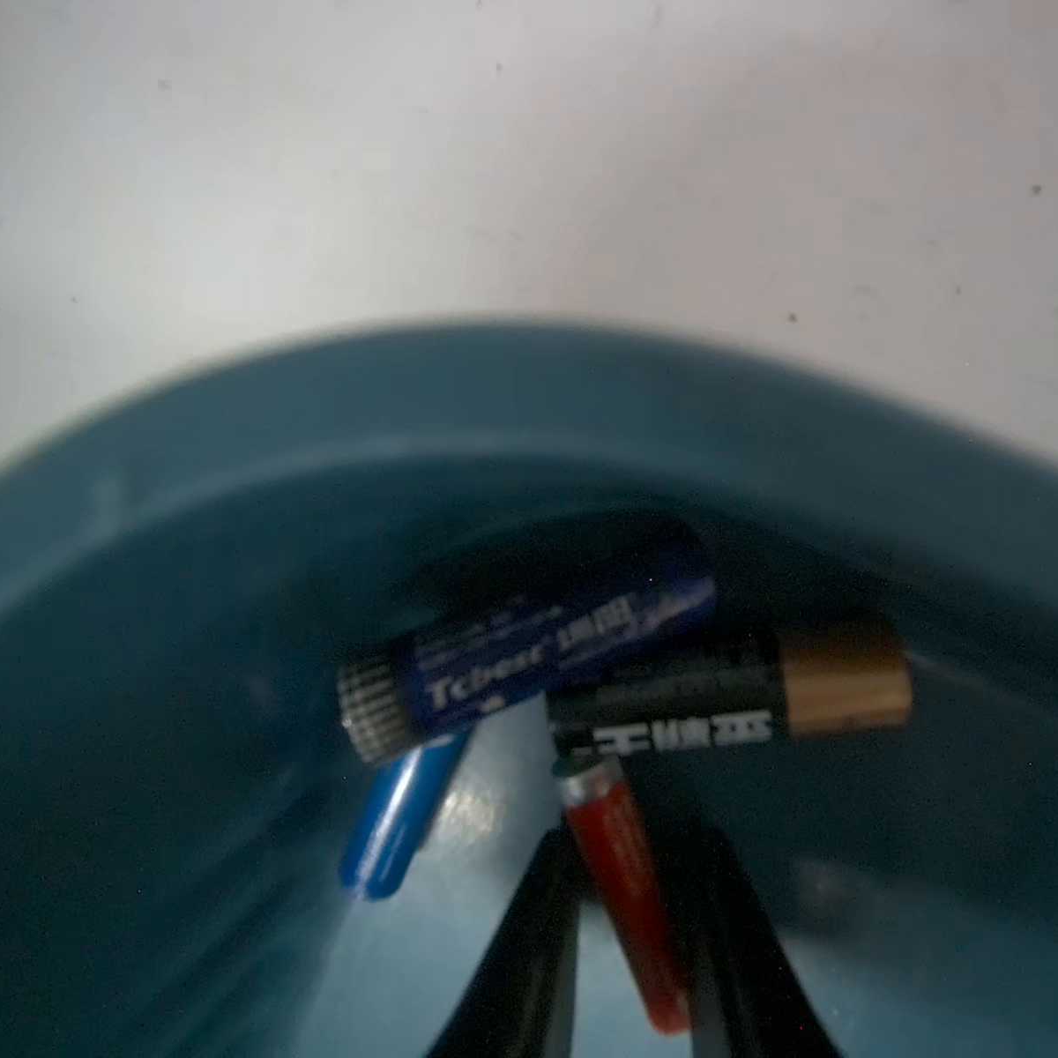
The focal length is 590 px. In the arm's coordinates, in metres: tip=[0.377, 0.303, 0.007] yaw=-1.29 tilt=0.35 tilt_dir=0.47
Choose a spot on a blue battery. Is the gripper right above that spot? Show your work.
Blue battery: at (407, 787)
Going straight down, the gripper lands at: (618, 866)
Gap right in the image ≈ -0.031 m
Gap up in the image ≈ 0.015 m
Image right, in the arm's axes = (cos(yaw), sin(yaw)) = (cos(-1.29), sin(-1.29)) = (0.277, -0.961)
Image up, in the arm's axes = (-sin(yaw), cos(yaw)) = (0.961, 0.277)
Move = gap right × image right + gap up × image up = -0.031 × (0.277, -0.961) + 0.015 × (0.961, 0.277) = (0.006, 0.034) m
New position = tip + move = (0.377, 0.303) + (0.006, 0.034) = (0.383, 0.337) m
Length of the move = √(0.006² + 0.034²) = 0.035 m
Lined up (within 0.02 m)? 0.035 ≥ 0.02, so no
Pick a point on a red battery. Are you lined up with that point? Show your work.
Red battery: at (601, 809)
Going straight down, the gripper lands at: (618, 866)
Gap right in the image ≈ -0.002 m
Gap up in the image ≈ 0.016 m
Image right, in the arm's axes = (cos(yaw), sin(yaw)) = (cos(-1.29), sin(-1.29)) = (0.277, -0.961)
Image up, in the arm's axes = (-sin(yaw), cos(yaw)) = (0.961, 0.277)
Move = gap right × image right + gap up × image up = -0.002 × (0.277, -0.961) + 0.016 × (0.961, 0.277) = (0.015, 0.006) m
New position = tip + move = (0.377, 0.303) + (0.015, 0.006) = (0.392, 0.309) m
Length of the move = √(0.015² + 0.006²) = 0.016 m
Lined up (within 0.02 m)? 0.016 < 0.02, so yes
